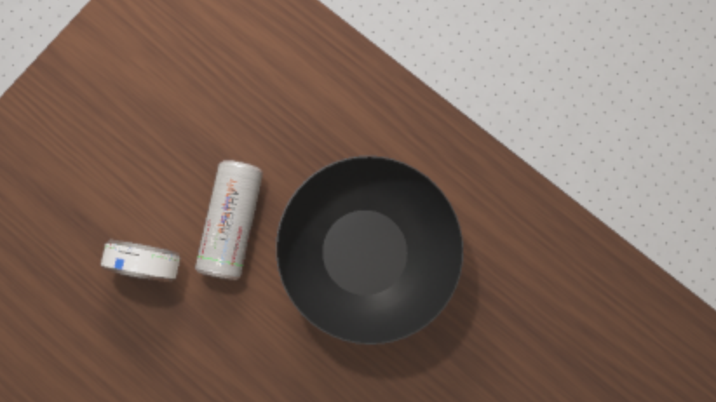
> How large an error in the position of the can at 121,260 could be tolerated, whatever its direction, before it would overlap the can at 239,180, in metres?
0.02
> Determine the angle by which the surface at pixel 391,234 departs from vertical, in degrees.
88
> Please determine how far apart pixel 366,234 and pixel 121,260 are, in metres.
0.29
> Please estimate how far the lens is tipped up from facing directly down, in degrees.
7
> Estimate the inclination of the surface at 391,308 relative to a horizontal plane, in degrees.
43
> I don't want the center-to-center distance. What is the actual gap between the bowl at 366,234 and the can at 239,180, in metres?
0.05
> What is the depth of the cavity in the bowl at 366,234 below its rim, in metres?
0.09
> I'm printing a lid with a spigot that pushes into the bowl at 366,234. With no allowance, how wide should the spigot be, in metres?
0.20
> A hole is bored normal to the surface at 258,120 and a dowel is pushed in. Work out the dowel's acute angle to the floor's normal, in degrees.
0
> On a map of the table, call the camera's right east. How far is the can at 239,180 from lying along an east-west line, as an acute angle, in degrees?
79
